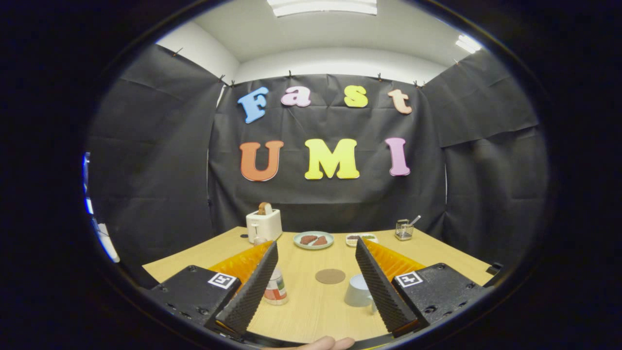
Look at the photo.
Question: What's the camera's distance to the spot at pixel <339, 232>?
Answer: 0.938 meters

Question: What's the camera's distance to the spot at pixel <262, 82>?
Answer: 1.088 meters

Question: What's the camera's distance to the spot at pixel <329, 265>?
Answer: 0.498 meters

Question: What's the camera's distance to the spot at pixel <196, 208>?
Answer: 0.819 meters

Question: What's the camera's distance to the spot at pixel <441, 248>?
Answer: 0.467 meters

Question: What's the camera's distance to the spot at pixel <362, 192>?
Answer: 0.967 meters

